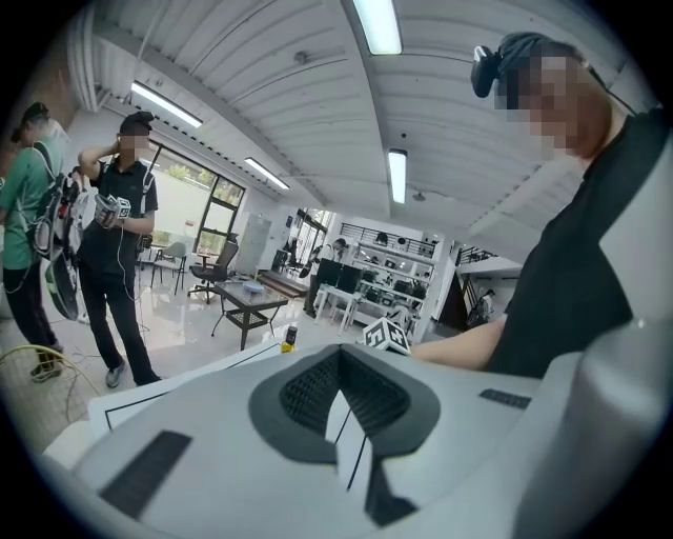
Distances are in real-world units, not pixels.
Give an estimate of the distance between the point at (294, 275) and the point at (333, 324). 2.53 meters
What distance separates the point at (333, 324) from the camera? 3.11 meters
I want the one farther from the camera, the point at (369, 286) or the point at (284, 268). the point at (284, 268)
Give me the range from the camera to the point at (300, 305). 3.58 meters
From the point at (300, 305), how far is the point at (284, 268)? 1.96 meters
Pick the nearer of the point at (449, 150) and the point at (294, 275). the point at (449, 150)
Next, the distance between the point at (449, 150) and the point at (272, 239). 5.05 meters
